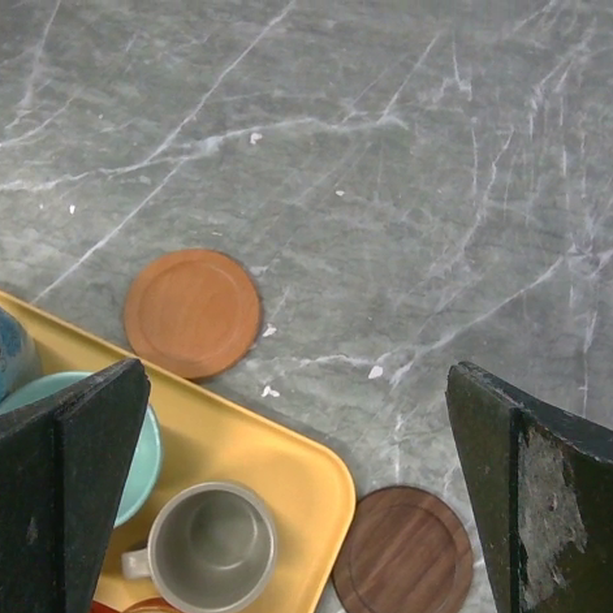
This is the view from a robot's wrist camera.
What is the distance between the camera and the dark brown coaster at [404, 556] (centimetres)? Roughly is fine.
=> 32 cm
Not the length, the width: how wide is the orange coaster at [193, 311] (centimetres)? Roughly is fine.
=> 9 cm
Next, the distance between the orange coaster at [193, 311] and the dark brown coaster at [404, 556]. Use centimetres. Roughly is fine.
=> 21 cm
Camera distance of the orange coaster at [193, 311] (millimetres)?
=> 344 mm
